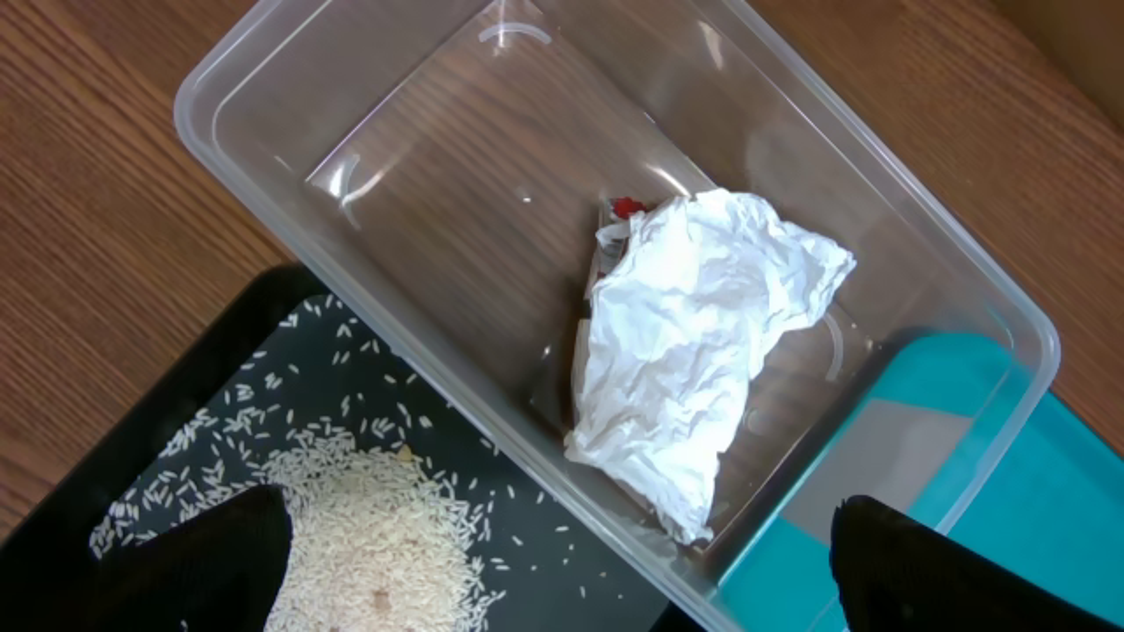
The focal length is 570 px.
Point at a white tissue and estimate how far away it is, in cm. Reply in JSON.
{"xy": [727, 278], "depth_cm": 27.6}
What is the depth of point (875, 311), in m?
0.312
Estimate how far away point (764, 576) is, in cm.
31.1
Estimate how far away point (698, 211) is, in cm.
29.0
